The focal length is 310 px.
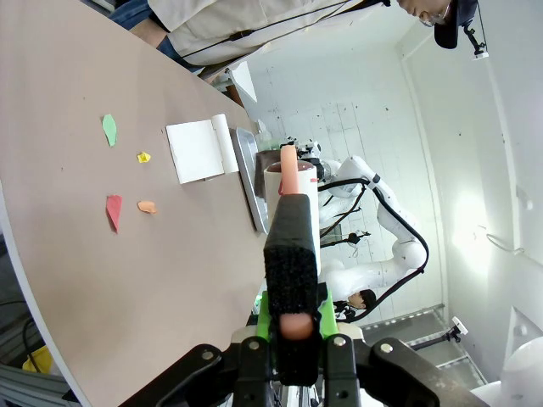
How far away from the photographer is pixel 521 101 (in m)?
1.521

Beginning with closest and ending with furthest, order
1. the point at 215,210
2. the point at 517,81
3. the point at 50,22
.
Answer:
1. the point at 50,22
2. the point at 215,210
3. the point at 517,81

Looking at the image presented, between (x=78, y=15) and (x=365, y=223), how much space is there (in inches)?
155.12

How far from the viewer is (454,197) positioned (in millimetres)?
3165

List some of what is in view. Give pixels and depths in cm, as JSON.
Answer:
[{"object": "black oblong block", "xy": [290, 246], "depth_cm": 10.2}]

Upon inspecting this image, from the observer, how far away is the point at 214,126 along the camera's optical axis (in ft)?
1.709

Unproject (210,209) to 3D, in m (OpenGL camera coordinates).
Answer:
(-0.136, 0.022, -0.615)

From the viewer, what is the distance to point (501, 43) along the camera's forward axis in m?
1.490

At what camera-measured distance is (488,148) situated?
215.5 centimetres

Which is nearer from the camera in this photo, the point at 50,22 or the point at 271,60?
the point at 50,22

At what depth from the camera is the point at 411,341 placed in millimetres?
3649

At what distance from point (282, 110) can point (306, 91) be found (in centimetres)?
42.9

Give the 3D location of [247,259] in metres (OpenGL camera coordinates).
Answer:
(-0.079, -0.103, -0.796)

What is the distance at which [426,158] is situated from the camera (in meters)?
3.732

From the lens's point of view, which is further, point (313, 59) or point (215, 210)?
point (313, 59)

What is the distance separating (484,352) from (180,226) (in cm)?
365.5

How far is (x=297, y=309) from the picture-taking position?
0.353 feet

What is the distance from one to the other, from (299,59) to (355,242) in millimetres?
2689
